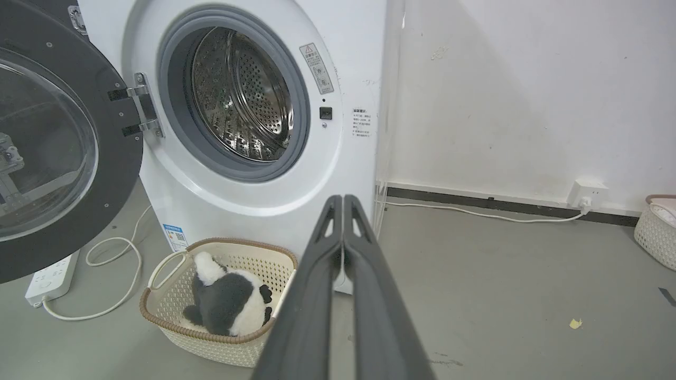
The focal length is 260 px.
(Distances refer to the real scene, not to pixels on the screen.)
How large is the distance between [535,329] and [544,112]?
63.7 centimetres

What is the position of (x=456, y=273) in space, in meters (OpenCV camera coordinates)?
(0.347, 0.248, 0.744)

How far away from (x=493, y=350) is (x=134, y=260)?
40.40 inches

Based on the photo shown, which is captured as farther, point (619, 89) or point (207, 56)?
point (619, 89)

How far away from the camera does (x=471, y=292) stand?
690 millimetres

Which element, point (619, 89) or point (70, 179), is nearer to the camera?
point (70, 179)

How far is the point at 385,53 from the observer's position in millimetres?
378

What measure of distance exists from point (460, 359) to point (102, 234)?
1.201 meters

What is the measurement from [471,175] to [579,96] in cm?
38.4

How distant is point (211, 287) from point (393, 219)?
0.636 m

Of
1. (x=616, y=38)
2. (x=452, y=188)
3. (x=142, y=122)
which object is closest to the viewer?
(x=142, y=122)

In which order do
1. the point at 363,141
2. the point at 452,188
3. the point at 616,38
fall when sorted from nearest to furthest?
1. the point at 363,141
2. the point at 616,38
3. the point at 452,188

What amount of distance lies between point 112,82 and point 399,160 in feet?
2.807

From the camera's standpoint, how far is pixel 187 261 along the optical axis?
2.052 ft

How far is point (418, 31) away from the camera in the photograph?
0.783m

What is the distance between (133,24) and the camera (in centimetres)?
46.6

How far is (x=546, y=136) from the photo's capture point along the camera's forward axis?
828mm

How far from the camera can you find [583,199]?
2.795 ft

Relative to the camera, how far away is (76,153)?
44.7 centimetres

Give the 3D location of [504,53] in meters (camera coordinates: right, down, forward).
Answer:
(0.497, -0.400, 0.751)

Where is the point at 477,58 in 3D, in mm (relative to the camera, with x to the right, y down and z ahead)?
(428, -394, 776)

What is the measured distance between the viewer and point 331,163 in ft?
1.627

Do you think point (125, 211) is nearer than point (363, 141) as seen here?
No
